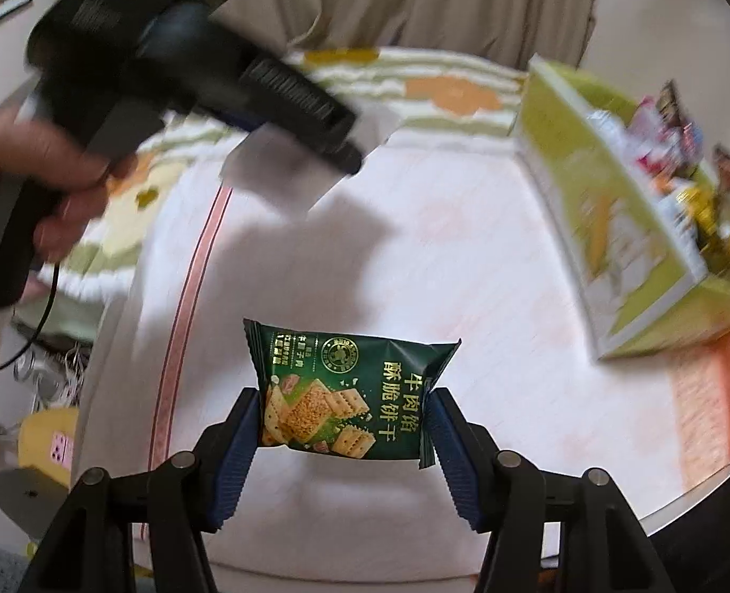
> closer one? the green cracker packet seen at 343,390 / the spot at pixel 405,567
the green cracker packet seen at 343,390
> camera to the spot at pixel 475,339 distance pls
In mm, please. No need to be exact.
227 millimeters
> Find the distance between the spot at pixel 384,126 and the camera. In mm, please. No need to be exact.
202 millimeters
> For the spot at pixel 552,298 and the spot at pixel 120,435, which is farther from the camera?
the spot at pixel 552,298
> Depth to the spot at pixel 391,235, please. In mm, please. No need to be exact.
276 millimeters
